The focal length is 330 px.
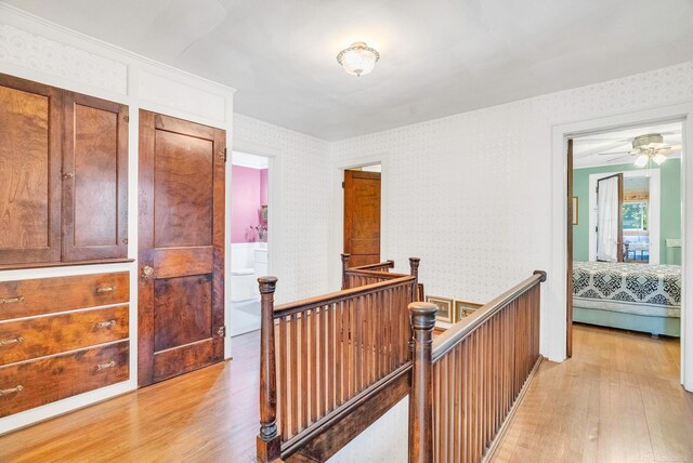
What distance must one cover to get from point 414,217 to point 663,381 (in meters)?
2.69

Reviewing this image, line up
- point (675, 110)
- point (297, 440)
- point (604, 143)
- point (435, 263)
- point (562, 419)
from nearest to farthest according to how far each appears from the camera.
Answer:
point (297, 440)
point (562, 419)
point (675, 110)
point (435, 263)
point (604, 143)

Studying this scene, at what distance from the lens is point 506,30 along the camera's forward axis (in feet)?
7.16

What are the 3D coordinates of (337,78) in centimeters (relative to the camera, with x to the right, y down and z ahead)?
(-8, -136, 291)

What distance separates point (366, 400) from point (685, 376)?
101 inches

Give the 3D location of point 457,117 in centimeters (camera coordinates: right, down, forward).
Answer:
(129, -133, 380)

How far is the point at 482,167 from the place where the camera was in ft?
11.9

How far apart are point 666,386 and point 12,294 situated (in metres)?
4.72

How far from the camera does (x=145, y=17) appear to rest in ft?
6.84

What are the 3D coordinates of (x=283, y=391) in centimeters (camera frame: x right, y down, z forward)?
(-33, 83, 171)

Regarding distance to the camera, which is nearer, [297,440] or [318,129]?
[297,440]

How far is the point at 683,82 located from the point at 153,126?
426 centimetres

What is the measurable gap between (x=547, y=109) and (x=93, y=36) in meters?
3.87

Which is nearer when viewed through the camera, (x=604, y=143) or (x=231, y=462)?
(x=231, y=462)

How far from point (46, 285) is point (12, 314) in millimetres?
223

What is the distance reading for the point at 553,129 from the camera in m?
3.20

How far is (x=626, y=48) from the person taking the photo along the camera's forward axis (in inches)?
94.0

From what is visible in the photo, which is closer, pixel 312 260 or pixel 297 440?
pixel 297 440

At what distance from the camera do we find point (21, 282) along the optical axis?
2.05 meters

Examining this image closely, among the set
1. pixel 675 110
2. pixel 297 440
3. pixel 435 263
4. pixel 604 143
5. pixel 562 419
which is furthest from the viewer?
pixel 604 143

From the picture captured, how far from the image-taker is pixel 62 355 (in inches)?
86.4

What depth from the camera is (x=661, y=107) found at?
2.69 metres

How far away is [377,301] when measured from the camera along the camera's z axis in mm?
2498
